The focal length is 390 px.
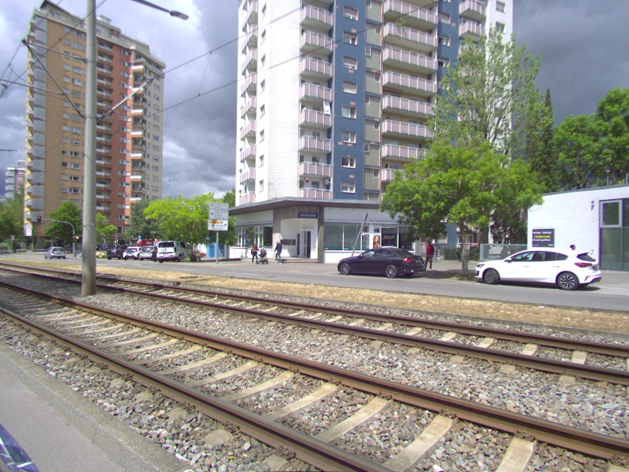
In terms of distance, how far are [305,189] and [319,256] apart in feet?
47.4

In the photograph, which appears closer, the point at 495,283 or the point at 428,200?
the point at 495,283

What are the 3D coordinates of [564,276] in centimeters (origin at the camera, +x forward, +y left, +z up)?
(1443, -901, -142)

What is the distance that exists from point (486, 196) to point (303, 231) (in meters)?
18.3

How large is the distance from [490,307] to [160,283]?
12.2m

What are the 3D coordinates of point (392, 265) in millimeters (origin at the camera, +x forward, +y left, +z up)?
(19300, -3828, -1409)

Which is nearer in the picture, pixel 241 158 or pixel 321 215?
pixel 321 215

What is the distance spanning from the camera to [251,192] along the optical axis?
48339 millimetres

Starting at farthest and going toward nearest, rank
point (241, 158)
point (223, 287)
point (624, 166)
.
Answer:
point (241, 158) > point (624, 166) > point (223, 287)

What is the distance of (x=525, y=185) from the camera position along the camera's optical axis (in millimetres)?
18307

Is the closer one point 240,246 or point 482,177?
point 482,177

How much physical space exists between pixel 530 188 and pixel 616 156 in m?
32.7

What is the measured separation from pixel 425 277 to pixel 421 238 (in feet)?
7.79

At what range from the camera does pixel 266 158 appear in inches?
1666

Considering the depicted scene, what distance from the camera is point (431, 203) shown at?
17.4m

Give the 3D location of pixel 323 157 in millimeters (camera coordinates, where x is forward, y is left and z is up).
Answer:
(44775, -1037, 8749)

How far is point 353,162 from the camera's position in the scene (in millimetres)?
46814

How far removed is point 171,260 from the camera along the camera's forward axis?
3541 cm

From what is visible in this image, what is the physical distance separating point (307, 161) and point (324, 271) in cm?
2187

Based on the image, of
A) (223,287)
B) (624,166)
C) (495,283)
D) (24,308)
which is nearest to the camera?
(24,308)

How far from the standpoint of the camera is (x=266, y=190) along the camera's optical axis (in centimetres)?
4213

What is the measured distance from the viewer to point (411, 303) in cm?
1002

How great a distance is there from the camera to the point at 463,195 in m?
19.6
